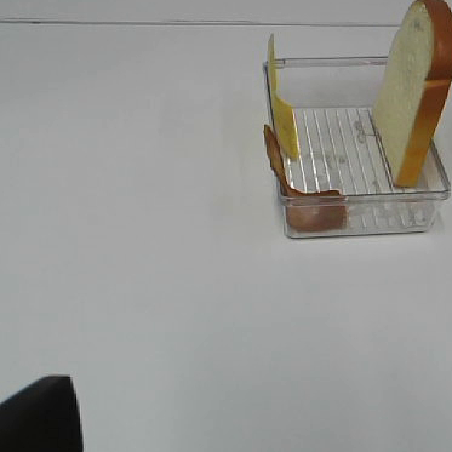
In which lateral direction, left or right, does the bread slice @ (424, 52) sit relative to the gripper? right
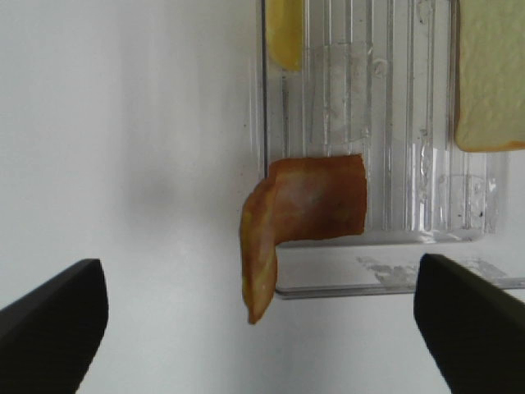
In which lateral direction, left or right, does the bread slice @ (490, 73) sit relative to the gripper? right
